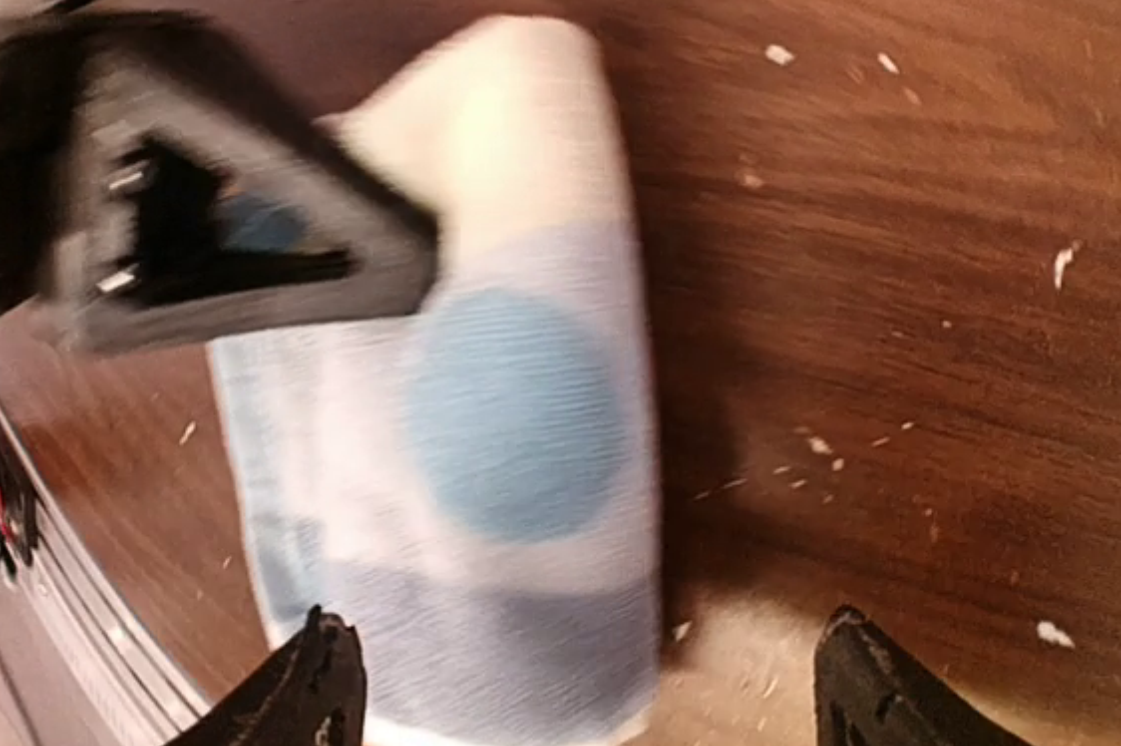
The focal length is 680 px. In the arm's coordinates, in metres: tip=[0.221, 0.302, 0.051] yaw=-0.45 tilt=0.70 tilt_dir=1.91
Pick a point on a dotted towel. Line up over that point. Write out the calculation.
Dotted towel: pixel (515, 415)
Where the gripper would land: (668, 588)
Gap right in the image ≈ -0.019 m
Gap up in the image ≈ 0.035 m
Image right, in the arm's axes = (cos(yaw), sin(yaw)) = (cos(-0.45), sin(-0.45)) = (0.900, -0.435)
Image up, in the arm's axes = (-sin(yaw), cos(yaw)) = (0.435, 0.900)
Move = gap right × image right + gap up × image up = -0.019 × (0.900, -0.435) + 0.035 × (0.435, 0.900) = (-0.002, 0.040) m
Target = tip + move = (0.221, 0.302) + (-0.002, 0.040) = (0.219, 0.342) m
Length of the move = √((-0.002)² + 0.040²) = 0.040 m
Lined up before the move (within 0.02 m)? 0.040 ≥ 0.02, so no
